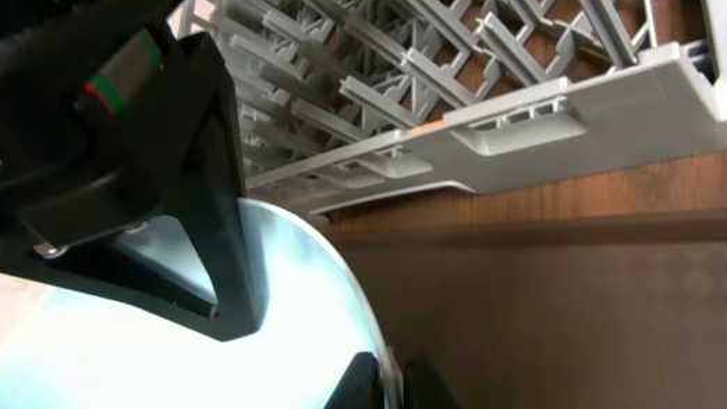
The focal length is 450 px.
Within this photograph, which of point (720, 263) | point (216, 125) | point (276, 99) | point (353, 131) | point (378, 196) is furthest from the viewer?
point (276, 99)

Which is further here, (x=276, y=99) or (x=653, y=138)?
(x=276, y=99)

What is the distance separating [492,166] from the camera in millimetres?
276

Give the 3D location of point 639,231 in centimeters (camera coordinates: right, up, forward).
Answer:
(15.6, -1.5, 24.3)

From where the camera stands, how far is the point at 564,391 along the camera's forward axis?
25.3cm

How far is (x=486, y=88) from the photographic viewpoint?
1.088ft

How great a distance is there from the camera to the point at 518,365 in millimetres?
275

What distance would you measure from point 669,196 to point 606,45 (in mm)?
92

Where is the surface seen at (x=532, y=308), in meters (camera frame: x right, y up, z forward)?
(0.107, -0.066, 0.277)

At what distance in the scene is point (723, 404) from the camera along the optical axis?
7.98 inches

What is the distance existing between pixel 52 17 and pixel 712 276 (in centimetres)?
27.8

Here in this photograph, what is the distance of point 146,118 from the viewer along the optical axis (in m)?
0.08

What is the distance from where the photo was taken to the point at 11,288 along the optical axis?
501 millimetres

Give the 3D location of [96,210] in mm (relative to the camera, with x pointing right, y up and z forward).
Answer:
(-45, -1, 79)

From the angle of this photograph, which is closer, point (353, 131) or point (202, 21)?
point (353, 131)

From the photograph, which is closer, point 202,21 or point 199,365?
point 199,365

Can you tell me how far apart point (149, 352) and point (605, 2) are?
0.806ft

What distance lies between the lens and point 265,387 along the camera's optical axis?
135mm

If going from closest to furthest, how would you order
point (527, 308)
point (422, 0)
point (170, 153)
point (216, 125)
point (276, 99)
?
point (170, 153) < point (216, 125) < point (527, 308) < point (422, 0) < point (276, 99)

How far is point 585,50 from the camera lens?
291 millimetres

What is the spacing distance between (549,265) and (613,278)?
38mm

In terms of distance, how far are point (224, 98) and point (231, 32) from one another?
45.7 centimetres

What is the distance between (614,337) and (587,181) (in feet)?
0.32
